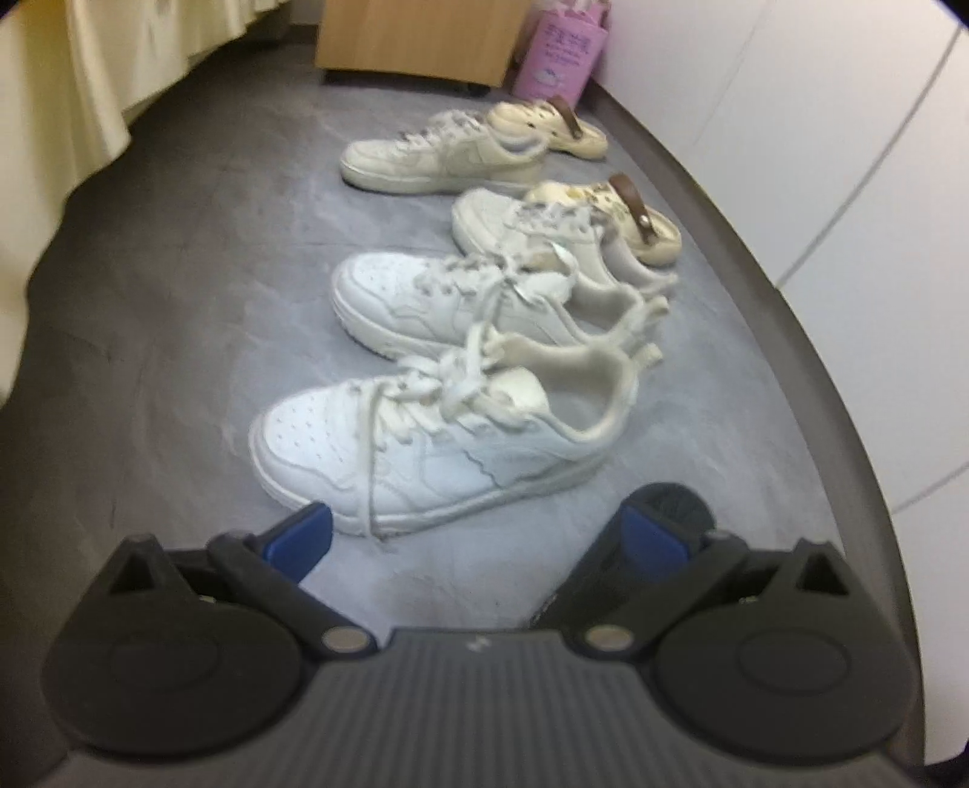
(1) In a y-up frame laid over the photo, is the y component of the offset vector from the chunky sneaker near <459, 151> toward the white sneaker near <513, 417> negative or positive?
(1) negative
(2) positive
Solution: (1)
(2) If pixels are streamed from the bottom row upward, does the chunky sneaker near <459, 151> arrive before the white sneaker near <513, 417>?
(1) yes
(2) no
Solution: (2)
